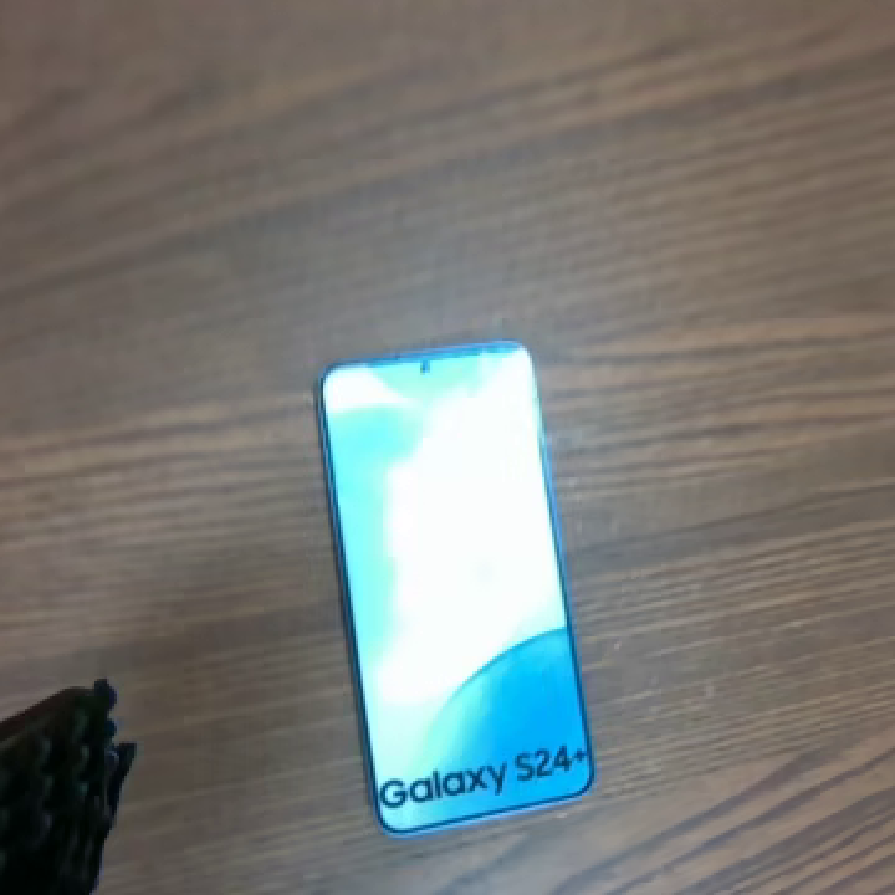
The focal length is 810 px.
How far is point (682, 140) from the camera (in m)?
0.320
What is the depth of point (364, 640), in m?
0.269
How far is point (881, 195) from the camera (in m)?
0.334
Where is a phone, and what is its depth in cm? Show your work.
Location: (438, 471)
Edges: (419, 354), (487, 816)
Span in pixels = sqrt((487 - 419)**2 + (816 - 354)**2) = 467 px
Actual span ~ 15.8 cm
Distance = focal length * actual span / span in pixels = 810 * 15.8 / 467 = 27.4 cm
